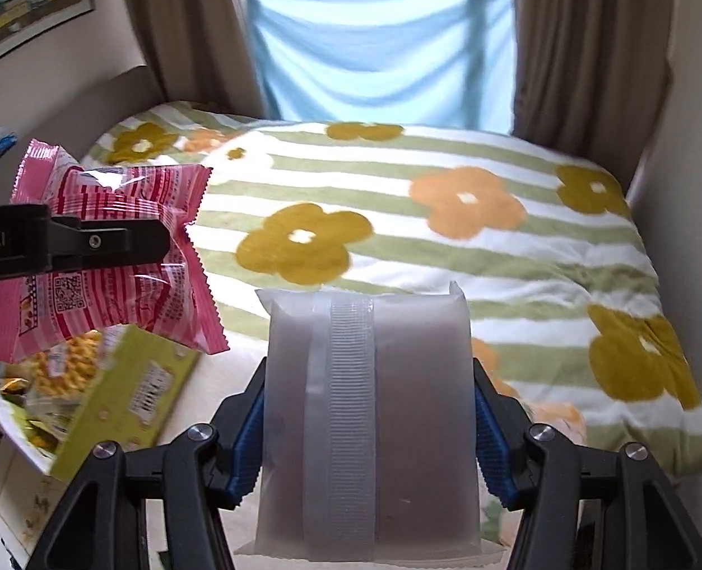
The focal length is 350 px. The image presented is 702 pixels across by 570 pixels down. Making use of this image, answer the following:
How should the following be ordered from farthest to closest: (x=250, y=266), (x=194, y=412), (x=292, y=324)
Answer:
(x=250, y=266) > (x=194, y=412) > (x=292, y=324)

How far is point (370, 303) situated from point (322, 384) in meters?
0.028

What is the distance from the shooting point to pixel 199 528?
48 mm

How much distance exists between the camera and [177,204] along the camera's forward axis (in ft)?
0.509

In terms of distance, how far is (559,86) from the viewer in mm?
836

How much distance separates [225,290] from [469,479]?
0.649 metres

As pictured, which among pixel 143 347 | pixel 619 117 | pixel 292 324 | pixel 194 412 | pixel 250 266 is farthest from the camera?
pixel 619 117

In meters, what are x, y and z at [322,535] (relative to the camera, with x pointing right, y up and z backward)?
(-0.008, -0.067, -0.074)

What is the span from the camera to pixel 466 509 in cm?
7.8

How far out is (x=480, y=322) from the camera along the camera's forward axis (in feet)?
1.759

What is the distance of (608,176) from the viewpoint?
0.795 m

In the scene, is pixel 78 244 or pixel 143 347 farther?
pixel 143 347

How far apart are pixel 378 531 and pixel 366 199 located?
31.08 inches

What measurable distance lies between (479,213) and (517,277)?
0.652ft

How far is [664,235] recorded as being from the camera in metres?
0.686

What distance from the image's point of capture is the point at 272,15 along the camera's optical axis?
1.080m

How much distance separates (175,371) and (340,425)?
0.297 meters

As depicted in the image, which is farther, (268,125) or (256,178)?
(268,125)

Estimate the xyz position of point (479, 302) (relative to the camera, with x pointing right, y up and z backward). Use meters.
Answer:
(0.232, -0.032, -0.591)

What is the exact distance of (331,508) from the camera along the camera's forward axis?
0.250 feet

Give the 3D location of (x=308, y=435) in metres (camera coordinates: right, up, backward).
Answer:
(-0.012, -0.040, -0.084)

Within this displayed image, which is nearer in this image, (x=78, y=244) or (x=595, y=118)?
(x=78, y=244)

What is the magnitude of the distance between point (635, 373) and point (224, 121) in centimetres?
156.9
